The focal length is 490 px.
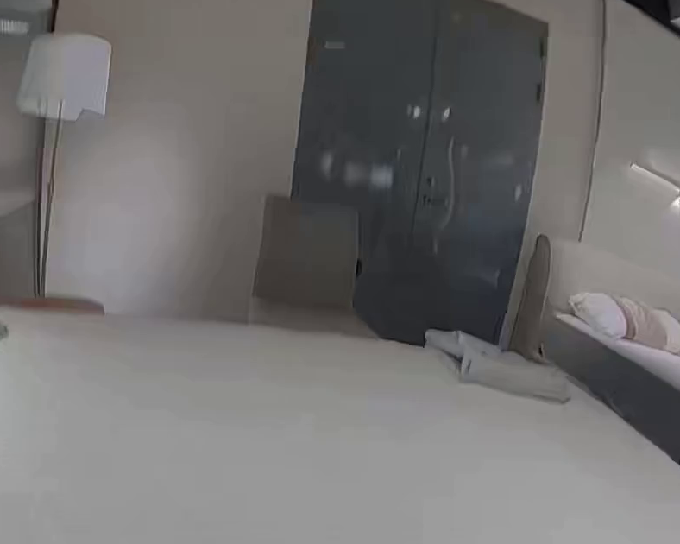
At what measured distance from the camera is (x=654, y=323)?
8.861ft

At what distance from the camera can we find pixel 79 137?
2.366 metres

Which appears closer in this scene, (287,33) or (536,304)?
(287,33)

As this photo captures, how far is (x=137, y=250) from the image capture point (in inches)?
98.88

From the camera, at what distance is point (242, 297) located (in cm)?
271.6

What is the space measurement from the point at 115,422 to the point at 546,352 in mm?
2730

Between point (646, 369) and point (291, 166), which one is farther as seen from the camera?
point (291, 166)

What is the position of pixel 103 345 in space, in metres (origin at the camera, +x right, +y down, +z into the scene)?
(-0.464, 0.130, 0.885)

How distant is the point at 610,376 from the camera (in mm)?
2255

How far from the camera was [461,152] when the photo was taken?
2.906 metres

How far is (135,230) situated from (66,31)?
1.238 meters

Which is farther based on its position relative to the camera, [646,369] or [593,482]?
[646,369]

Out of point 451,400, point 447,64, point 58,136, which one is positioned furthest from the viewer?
point 447,64

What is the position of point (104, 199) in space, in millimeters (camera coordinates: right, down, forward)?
(-1210, -446, 2434)

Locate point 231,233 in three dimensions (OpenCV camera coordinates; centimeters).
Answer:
(-57.4, -22.0, 265.2)

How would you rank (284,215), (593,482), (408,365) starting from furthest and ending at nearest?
(284,215) > (408,365) > (593,482)

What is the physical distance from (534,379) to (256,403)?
68.2cm

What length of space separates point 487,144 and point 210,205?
165.2 cm

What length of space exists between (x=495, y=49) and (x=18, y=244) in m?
2.868

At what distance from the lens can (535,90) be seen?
2.942 metres

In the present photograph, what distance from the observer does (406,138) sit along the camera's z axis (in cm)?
282.1

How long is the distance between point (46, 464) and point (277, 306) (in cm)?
137.4

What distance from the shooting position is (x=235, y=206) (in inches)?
103.91
